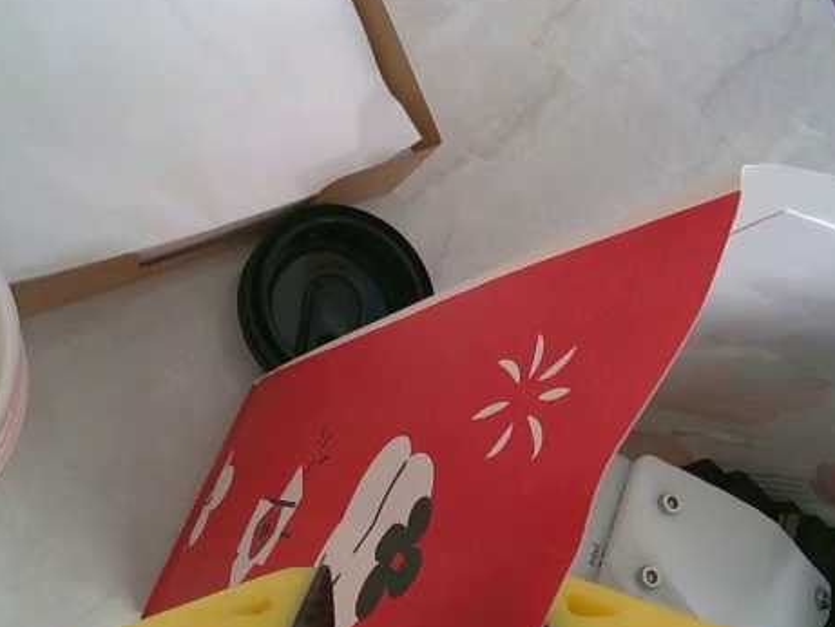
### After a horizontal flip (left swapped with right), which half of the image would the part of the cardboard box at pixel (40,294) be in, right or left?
right

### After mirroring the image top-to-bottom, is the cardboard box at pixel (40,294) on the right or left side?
left

